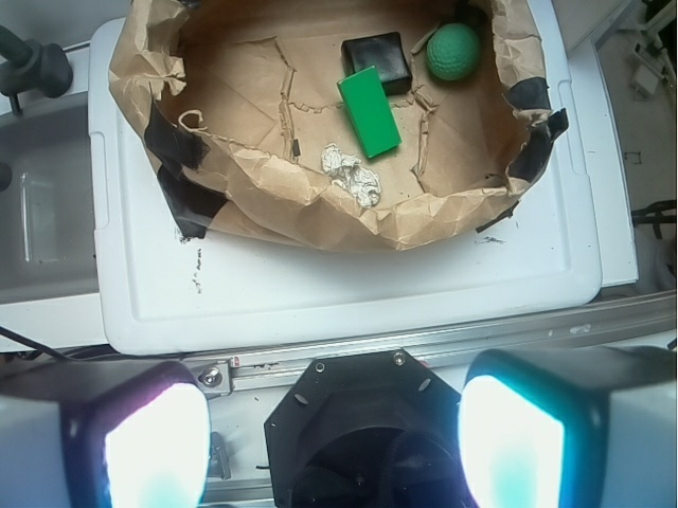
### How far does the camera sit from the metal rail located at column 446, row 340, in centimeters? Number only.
27.5

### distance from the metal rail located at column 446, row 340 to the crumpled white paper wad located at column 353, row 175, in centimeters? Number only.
14.9

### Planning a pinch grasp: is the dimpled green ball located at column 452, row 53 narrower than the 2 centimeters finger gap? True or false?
false

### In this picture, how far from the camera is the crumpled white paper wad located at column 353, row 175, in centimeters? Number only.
26.4

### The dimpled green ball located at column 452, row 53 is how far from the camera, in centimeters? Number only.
25.3

